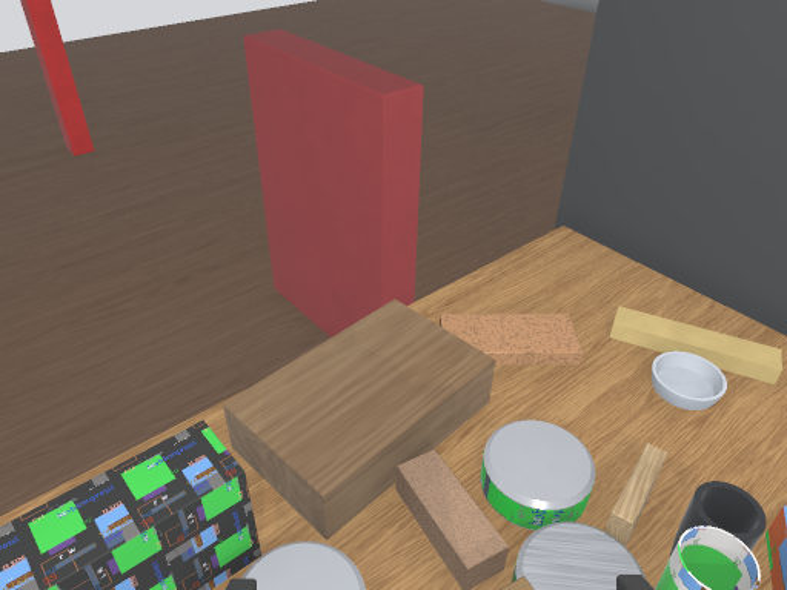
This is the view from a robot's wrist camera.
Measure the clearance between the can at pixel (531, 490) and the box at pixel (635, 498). Roughly 2 cm
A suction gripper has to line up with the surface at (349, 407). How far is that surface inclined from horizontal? Roughly 0°
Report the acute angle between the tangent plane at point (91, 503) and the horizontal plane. Roughly 0°
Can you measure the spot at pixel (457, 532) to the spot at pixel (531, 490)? Roughly 6 cm
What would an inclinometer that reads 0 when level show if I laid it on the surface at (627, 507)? Roughly 0°
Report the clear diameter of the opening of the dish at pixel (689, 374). Roughly 6 cm
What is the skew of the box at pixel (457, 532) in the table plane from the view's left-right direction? Roughly 61°
